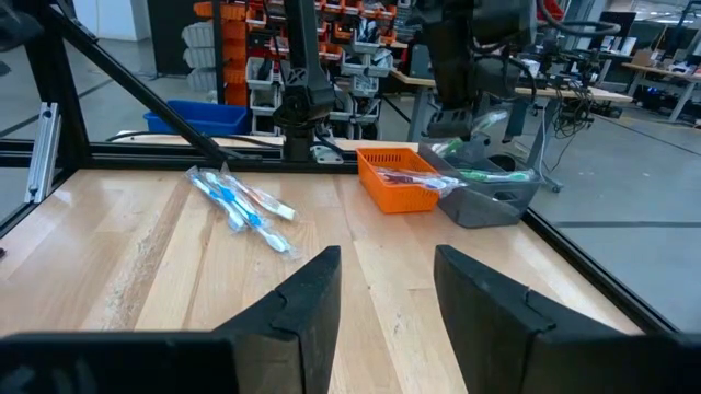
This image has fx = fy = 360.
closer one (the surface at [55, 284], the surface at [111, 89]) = surface at [55, 284]
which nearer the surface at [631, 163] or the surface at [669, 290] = surface at [669, 290]
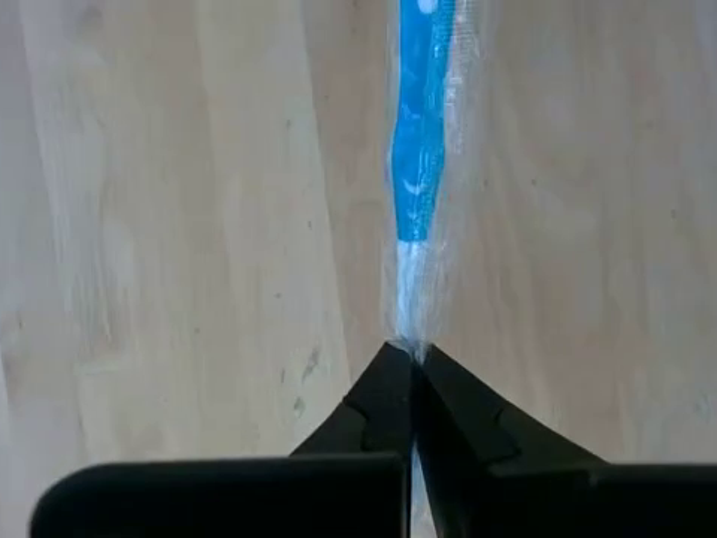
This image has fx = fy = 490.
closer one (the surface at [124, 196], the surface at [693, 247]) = surface at [693, 247]
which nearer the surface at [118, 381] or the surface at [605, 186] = surface at [605, 186]
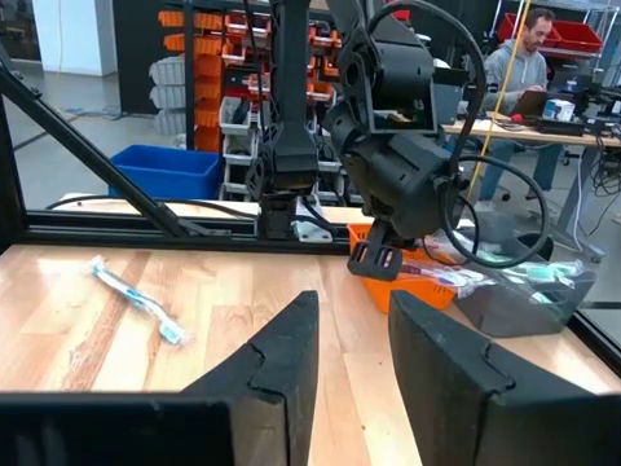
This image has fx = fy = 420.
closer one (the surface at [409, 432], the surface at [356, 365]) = surface at [409, 432]
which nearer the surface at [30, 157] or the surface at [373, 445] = surface at [373, 445]
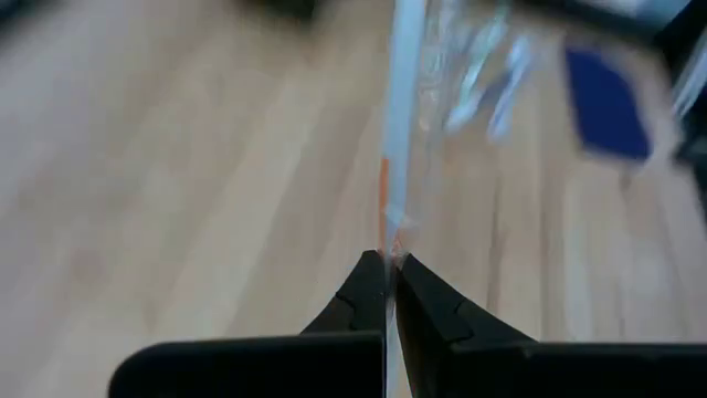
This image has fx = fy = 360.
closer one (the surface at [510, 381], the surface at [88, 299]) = surface at [510, 381]
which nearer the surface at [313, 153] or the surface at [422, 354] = surface at [422, 354]
